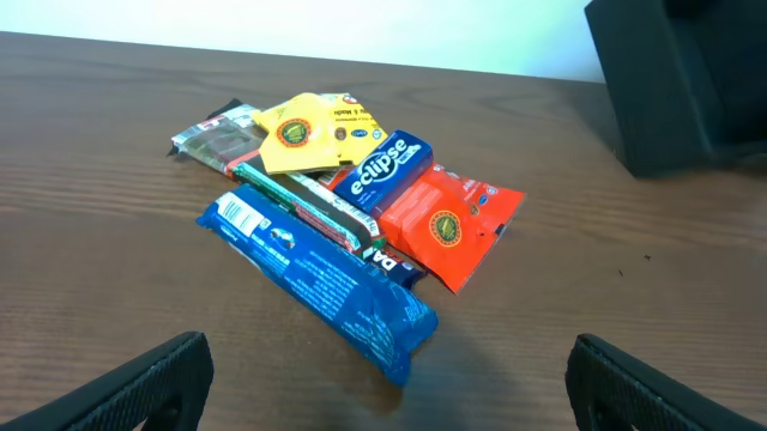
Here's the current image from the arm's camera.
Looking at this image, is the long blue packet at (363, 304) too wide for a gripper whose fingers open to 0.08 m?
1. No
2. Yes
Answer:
1
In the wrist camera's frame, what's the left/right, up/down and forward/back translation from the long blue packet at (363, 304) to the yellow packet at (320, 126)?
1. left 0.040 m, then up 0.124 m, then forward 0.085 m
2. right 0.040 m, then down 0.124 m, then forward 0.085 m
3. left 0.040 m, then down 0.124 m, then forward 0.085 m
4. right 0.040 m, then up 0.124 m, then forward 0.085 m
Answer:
1
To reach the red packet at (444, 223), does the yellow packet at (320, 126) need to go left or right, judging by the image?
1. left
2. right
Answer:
2
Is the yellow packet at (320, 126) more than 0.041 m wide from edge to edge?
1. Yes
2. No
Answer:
1
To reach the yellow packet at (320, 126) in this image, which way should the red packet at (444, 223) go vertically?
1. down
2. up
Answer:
2
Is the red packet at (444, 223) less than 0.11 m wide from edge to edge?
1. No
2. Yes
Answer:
2
